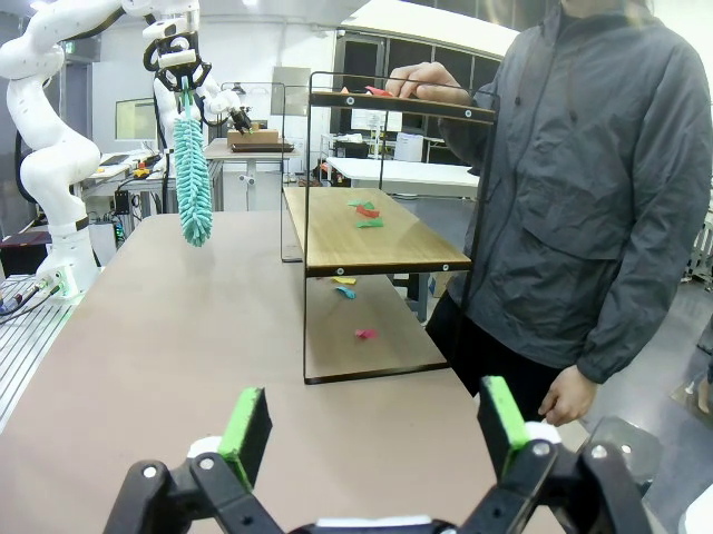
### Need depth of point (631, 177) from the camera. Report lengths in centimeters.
41.8 centimeters

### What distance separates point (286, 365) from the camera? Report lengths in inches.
20.7 inches

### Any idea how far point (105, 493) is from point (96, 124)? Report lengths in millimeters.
6655 millimeters

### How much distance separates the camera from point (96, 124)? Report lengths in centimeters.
504.6 centimeters

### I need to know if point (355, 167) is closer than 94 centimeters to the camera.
nope

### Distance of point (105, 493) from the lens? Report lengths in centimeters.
29.9 centimeters

